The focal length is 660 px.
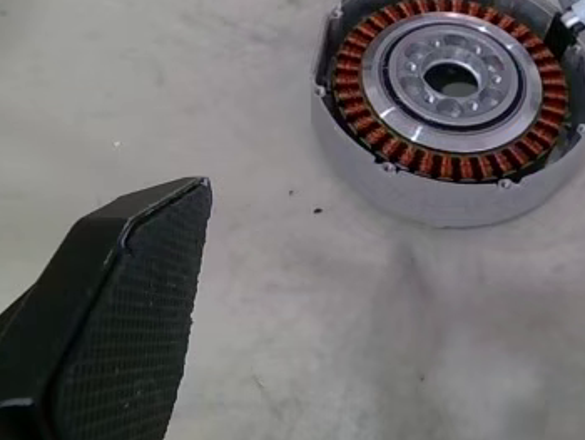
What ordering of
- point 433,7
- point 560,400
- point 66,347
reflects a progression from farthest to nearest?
point 433,7 > point 560,400 > point 66,347

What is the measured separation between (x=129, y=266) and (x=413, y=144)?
135 millimetres

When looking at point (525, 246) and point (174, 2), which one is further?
point (174, 2)

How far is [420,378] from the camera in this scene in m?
0.184

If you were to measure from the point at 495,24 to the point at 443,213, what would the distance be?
75mm

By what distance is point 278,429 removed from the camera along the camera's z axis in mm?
182

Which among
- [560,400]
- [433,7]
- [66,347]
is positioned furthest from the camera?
[433,7]

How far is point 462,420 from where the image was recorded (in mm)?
178

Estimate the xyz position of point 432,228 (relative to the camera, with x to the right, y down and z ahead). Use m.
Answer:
(0.044, 0.003, 0.204)

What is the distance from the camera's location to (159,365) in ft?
0.279

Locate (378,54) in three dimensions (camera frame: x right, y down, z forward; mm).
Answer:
(29, -55, 214)

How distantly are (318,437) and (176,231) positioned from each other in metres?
0.106

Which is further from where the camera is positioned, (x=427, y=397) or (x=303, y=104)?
(x=303, y=104)

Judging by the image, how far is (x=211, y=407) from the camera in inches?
7.31

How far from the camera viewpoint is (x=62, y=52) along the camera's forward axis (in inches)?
9.78

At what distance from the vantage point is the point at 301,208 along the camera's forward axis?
0.211m

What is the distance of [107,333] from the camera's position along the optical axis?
72 millimetres

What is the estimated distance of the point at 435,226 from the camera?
205 mm

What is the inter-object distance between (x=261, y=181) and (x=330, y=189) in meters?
0.022

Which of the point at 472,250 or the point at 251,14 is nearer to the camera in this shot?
the point at 472,250

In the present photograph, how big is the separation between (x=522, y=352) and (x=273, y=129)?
10.8 centimetres

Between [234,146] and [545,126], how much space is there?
0.102m

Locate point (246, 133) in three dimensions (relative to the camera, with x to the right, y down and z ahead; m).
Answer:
(-0.015, -0.030, 0.226)
